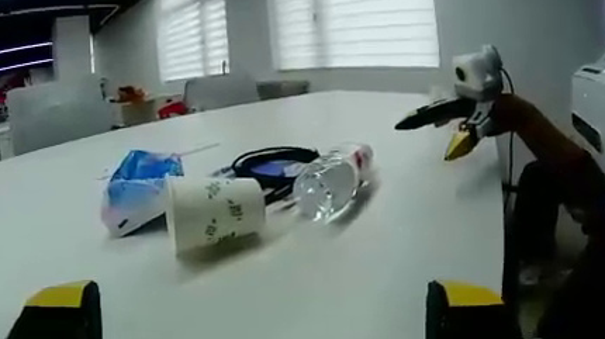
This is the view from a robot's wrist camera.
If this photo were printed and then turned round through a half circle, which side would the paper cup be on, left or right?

right

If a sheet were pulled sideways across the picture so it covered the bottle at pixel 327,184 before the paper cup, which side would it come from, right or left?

right

